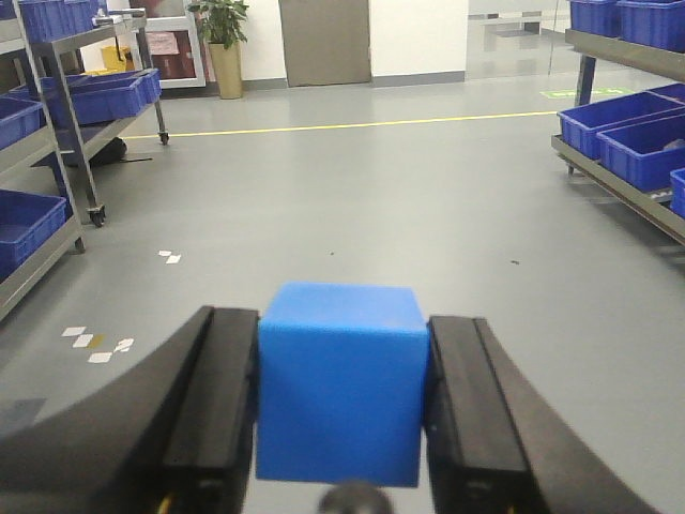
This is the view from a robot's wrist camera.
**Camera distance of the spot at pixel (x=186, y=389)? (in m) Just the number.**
0.09

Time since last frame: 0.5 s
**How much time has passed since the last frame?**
0.5 s

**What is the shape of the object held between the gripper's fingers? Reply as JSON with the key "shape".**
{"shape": "cube"}

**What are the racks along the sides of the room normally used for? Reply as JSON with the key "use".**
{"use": "storing things"}

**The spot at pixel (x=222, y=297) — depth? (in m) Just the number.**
1.97

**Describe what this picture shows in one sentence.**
A dark two-fingered gripper holds a blue block above a grey floor, in a room with racks of blue bins on both sides and a potted plant near the far wall.

